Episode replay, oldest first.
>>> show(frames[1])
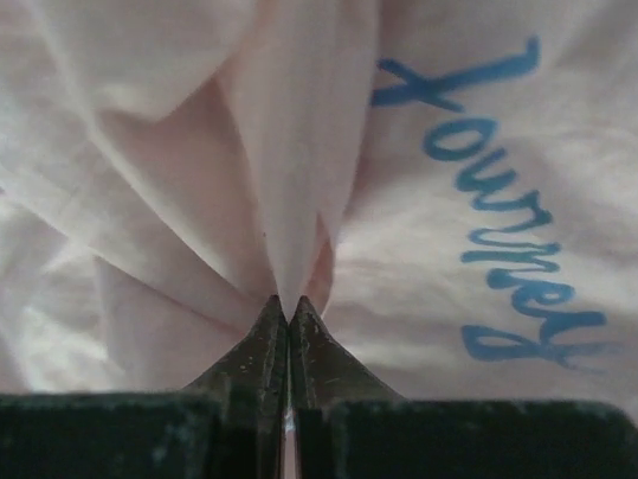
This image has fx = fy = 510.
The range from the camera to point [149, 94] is 6 inches.
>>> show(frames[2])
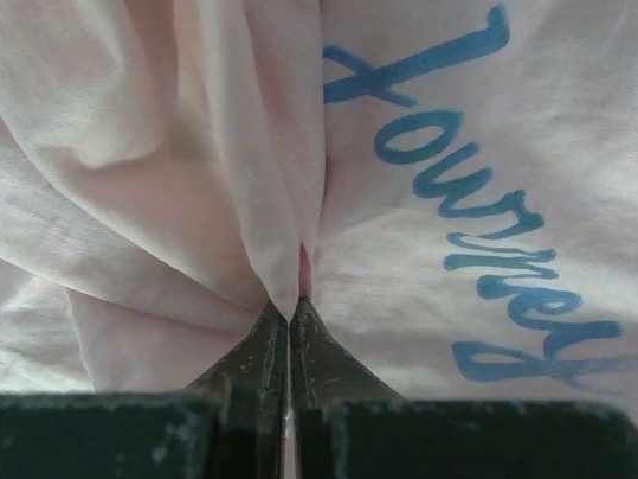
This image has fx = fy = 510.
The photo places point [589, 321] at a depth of 6 inches.
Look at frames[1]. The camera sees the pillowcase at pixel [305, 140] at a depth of 6 inches.
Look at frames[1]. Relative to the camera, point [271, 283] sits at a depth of 6 inches.
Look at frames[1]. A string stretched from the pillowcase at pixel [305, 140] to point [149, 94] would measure 2 inches.
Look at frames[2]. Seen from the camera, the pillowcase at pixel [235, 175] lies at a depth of 5 inches.
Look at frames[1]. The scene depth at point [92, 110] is 6 inches.
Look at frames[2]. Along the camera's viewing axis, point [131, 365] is 7 inches out.
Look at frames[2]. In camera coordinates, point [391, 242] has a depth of 6 inches.
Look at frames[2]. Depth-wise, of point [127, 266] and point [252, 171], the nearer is point [252, 171].
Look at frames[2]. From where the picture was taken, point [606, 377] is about 6 inches away.
